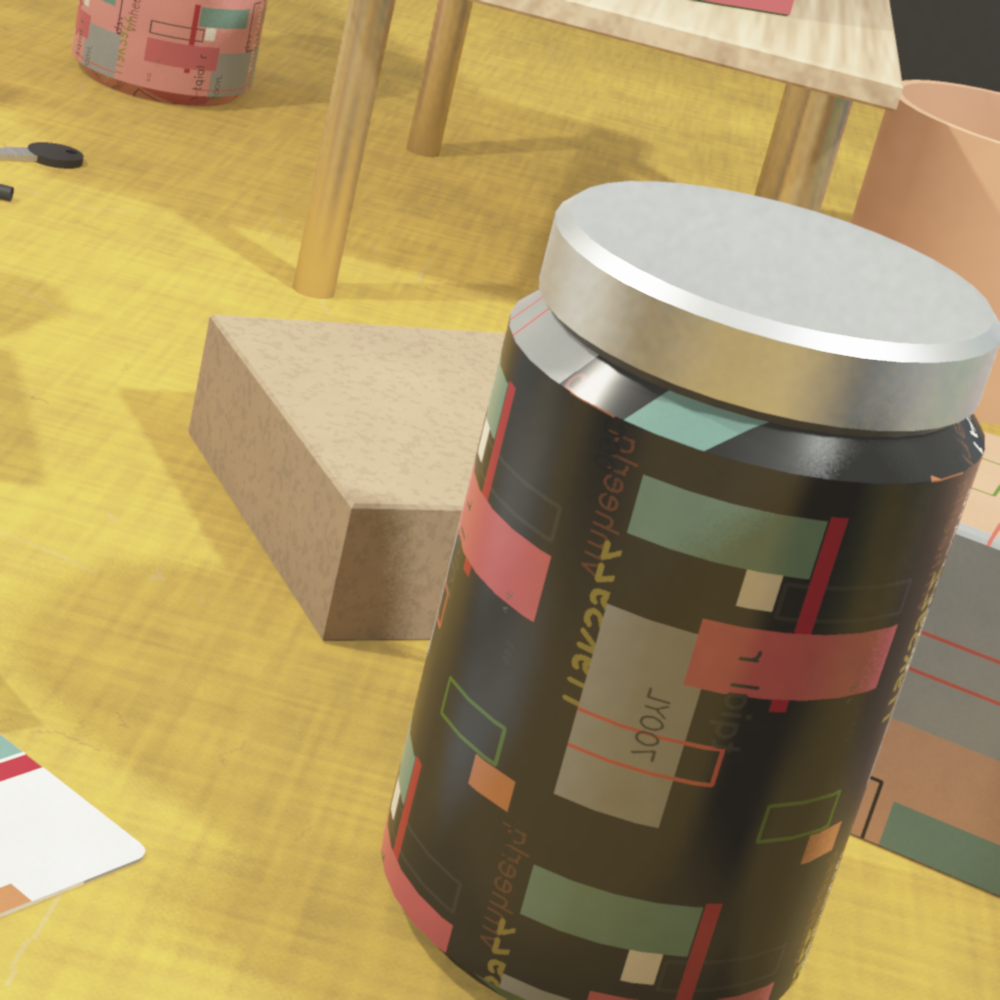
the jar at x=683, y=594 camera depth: 0.314 metres
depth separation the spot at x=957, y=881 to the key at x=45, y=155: 0.280 metres
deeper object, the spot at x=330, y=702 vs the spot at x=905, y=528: The spot at x=330, y=702
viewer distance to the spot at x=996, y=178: 0.653 metres
